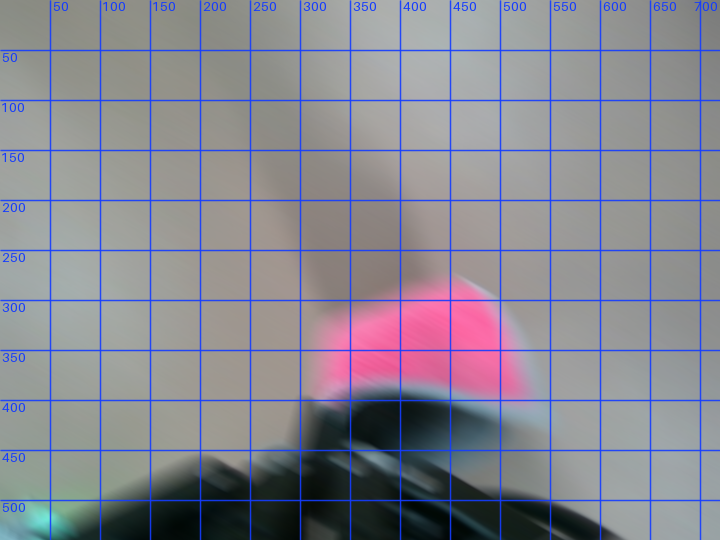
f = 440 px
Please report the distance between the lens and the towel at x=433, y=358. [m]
0.189 m
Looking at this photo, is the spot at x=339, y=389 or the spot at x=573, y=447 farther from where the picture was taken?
the spot at x=573, y=447
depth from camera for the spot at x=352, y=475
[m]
0.112 m
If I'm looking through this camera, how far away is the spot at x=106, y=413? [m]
0.493 m
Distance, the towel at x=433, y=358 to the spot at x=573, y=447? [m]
0.256 m
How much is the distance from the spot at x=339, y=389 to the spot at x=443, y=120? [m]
0.286 m
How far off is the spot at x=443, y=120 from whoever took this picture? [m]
0.372 m
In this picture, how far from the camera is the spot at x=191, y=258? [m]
0.447 m
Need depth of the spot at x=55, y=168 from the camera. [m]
0.482 m
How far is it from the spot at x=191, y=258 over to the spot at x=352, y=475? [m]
0.383 m
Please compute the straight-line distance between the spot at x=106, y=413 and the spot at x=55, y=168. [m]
0.283 m
